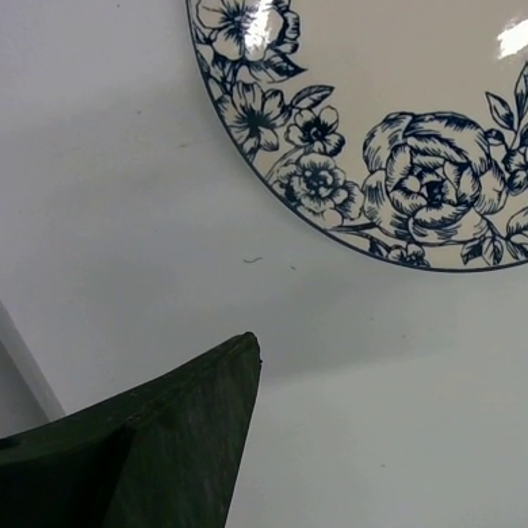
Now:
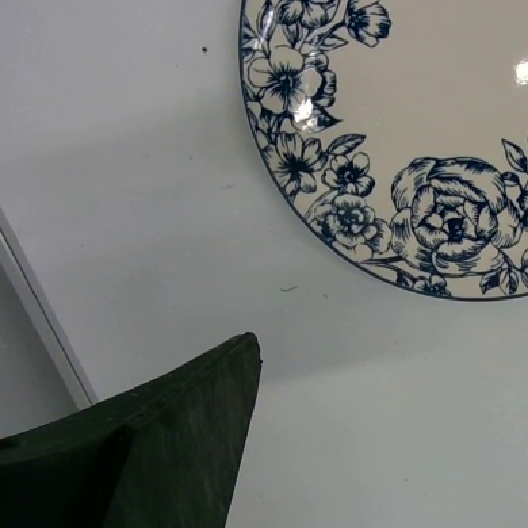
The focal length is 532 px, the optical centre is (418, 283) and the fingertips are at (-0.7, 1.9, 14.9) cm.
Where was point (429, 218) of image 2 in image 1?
[406, 181]
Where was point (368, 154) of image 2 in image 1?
[337, 108]
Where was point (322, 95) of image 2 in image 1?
[284, 40]
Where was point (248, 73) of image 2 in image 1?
[197, 11]
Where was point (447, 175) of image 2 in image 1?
[425, 132]
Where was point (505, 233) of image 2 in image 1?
[489, 198]
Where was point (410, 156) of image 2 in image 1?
[384, 111]
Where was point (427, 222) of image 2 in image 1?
[403, 185]
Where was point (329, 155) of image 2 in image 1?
[293, 108]
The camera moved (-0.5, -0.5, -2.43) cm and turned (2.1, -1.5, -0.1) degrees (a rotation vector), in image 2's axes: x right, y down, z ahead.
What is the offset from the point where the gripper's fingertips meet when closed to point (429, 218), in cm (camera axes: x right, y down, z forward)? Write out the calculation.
Match in image 1: (406, 181)
Lens distortion: small
Corrected for the turn = (406, 181) rotated by (-2.1, 1.5, 0.1) degrees = (420, 201)
Disparity in y = 201 - 218 = -17 px
Pixels from centre = 201 - 283 = -82 px
Depth = (focal length × move down - pixels from centre × move ahead) / disparity = (532 × (-0.5) - (-82) × (-2.43)) / (-17) = (-266 - 199.26) / (-17) = -465.26 / (-17) = 27.4 cm
Right of the camera = (x - centre x) × depth / focal length = (429 - 418) × 27.4 / 532 = 0.6 cm
Down from the camera = (y - centre y) × depth / focal length = (218 - 283) × 27.4 / 532 = -3.3 cm
From the fingertips = (right, down, depth) - fingertips = (0.6, -3.3, 27.4) - (-0.7, 1.9, 14.9) = (1.3, -5.2, 12.5) cm
Would closing now pinch that exact spot? no
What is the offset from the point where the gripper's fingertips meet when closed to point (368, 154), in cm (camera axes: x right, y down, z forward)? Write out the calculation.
Match in image 1: (337, 108)
Lens distortion: small
Corrected for the turn = (337, 108) rotated by (-2.1, 1.5, 0.1) degrees = (352, 130)
Disparity in y = 130 - 154 = -24 px
Pixels from centre = 130 - 283 = -153 px
Depth = (focal length × move down - pixels from centre × move ahead) / disparity = (532 × (-0.5) - (-153) × (-2.43)) / (-24) = (-266 - 371.79) / (-24) = -637.79 / (-24) = 26.6 cm
Right of the camera = (x - centre x) × depth / focal length = (368 - 418) × 26.6 / 532 = -2.5 cm
Down from the camera = (y - centre y) × depth / focal length = (154 - 283) × 26.6 / 532 = -6.5 cm
From the fingertips = (right, down, depth) - fingertips = (-2.5, -6.5, 26.6) - (-0.7, 1.9, 14.9) = (-1.8, -8.4, 11.7) cm
Would closing now pinch that exact spot? no
